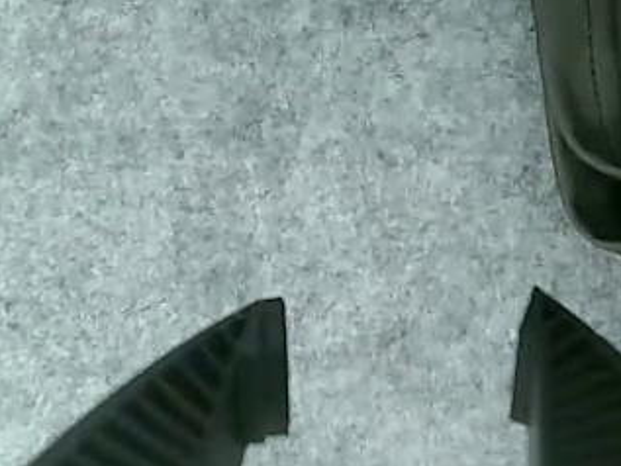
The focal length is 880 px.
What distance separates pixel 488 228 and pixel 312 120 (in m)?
0.050

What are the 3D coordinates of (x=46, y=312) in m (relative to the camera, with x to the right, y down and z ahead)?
(-0.066, 0.020, 0.225)

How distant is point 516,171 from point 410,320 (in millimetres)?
45

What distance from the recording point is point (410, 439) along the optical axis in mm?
231

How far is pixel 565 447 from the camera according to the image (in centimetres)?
9.9

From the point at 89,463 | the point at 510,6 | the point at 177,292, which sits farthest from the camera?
the point at 177,292

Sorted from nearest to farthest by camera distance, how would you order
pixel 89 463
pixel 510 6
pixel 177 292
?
pixel 89 463 < pixel 510 6 < pixel 177 292

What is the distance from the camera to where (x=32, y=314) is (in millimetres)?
226

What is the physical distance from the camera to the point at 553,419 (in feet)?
0.343

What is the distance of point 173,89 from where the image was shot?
20.2 cm

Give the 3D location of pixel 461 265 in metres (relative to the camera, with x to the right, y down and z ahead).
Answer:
(0.037, 0.008, 0.214)

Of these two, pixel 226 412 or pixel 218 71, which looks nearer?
pixel 226 412

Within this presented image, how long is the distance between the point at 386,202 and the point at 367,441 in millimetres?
65

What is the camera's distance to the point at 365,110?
7.94 inches

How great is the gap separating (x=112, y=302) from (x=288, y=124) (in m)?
0.064

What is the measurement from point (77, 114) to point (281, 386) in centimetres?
10.7

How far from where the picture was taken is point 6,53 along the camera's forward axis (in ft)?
0.666

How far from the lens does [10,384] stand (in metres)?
0.233

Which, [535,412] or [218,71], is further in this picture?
[218,71]

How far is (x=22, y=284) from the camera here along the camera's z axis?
8.79 inches

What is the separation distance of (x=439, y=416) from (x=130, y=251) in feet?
0.290

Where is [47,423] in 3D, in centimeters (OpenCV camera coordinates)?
(-6.8, 4.9, 23.6)
